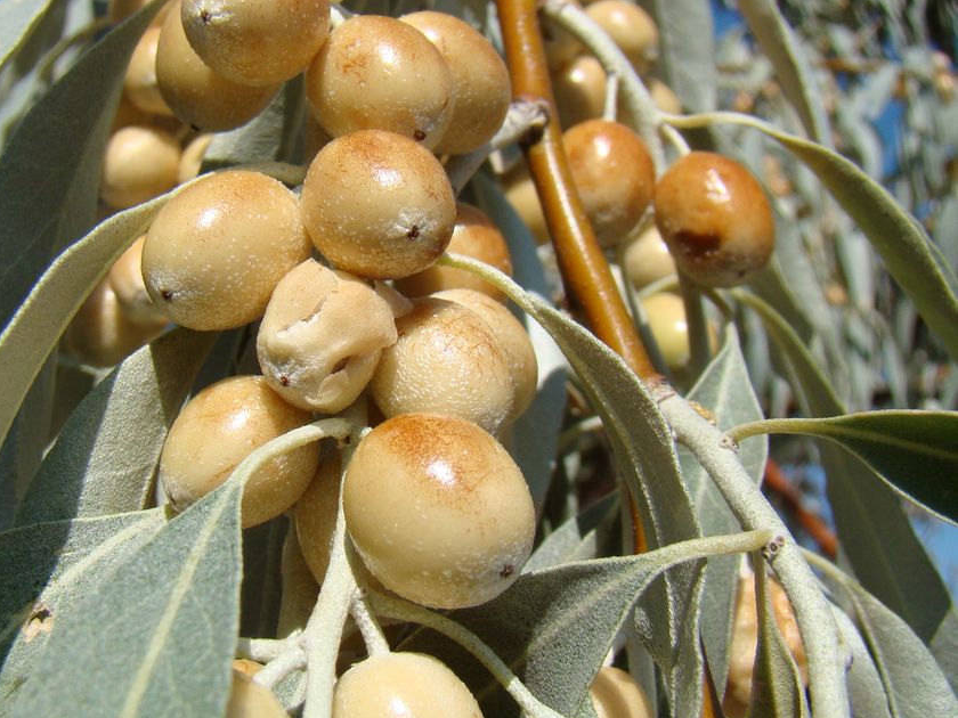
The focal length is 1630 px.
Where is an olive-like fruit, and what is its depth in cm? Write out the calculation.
Pixel: (437, 510)
Edges: (372, 431), (504, 589)
Span in pixels = sqrt((504 - 372)^2 + (589 - 431)^2) = 206 px
Real span: about 1.3 cm
Distance from the camera = focal length * real span / span in pixels = 1630 * 1.3 / 206 = 10.3 cm
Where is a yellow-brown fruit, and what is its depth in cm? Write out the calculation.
Pixel: (714, 219)
Edges: (682, 156), (744, 279)
Span in pixels = sqrt((744 - 682)^2 + (279 - 156)^2) = 138 px
Real span: about 1.3 cm
Distance from the camera = focal length * real span / span in pixels = 1630 * 1.3 / 138 = 15.4 cm
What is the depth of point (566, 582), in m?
0.112
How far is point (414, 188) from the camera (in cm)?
11.3
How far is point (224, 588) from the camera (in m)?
0.099
